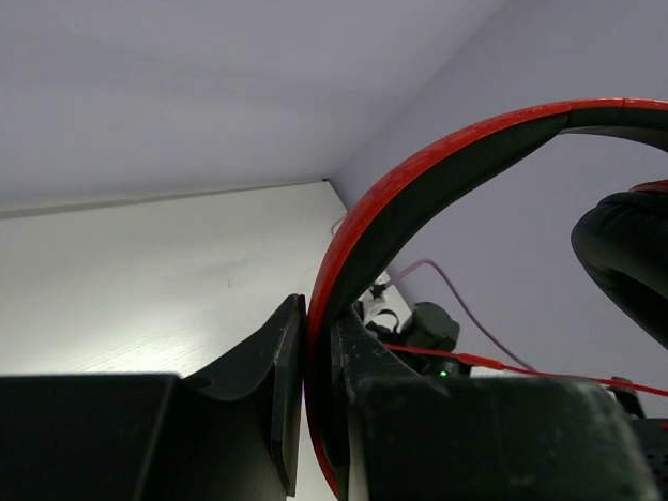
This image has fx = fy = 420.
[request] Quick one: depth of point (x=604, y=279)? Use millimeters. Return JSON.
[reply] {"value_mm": 143}
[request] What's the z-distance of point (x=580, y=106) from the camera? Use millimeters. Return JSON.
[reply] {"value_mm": 114}
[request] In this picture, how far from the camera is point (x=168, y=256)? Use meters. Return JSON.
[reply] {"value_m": 0.708}
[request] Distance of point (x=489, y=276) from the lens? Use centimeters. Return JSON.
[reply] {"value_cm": 93.8}
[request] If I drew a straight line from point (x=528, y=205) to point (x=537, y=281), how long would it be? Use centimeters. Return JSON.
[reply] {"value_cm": 16.2}
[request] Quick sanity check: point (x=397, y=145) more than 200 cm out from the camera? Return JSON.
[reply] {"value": false}
